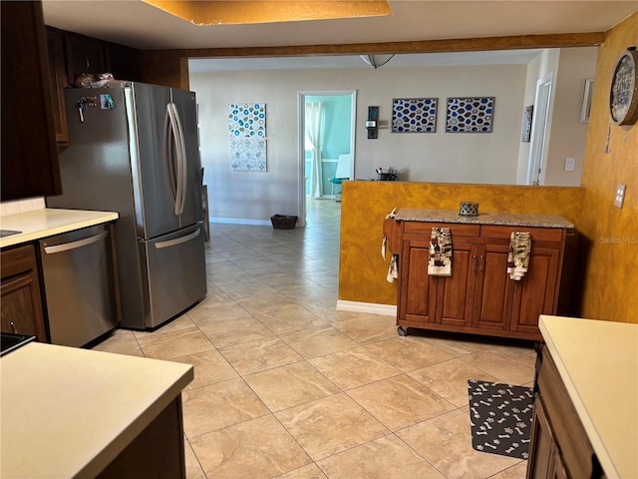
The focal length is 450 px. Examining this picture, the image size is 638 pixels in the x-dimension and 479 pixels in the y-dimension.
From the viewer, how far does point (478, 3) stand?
96.2 inches

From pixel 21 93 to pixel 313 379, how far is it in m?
2.35

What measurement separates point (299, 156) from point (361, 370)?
4.75 metres

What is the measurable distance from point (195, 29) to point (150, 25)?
292 mm

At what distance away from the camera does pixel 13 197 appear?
0.68m

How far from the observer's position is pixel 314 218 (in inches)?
324

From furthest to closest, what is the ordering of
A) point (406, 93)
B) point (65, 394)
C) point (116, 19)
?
point (406, 93)
point (116, 19)
point (65, 394)

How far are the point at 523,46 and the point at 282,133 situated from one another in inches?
173

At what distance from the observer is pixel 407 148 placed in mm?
6547

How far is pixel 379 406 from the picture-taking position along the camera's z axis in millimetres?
2475

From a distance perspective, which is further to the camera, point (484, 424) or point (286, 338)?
point (286, 338)

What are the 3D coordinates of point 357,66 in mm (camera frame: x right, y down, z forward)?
(535, -2410, 6340)

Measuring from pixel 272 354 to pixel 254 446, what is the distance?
93 cm

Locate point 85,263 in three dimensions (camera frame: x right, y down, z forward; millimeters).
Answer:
(-1511, 158, 2941)

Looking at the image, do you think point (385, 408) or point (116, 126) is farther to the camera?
point (116, 126)

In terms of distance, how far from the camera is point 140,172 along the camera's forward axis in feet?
10.1

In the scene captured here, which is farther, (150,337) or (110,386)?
(150,337)

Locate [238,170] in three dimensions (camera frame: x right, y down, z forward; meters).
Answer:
(-1.30, -1.13, 7.39)

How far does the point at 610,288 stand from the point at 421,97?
4389 millimetres

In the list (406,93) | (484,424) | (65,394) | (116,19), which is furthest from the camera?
(406,93)

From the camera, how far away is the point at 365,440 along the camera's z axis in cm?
220

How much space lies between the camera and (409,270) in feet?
10.5

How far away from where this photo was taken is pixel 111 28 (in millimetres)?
3078
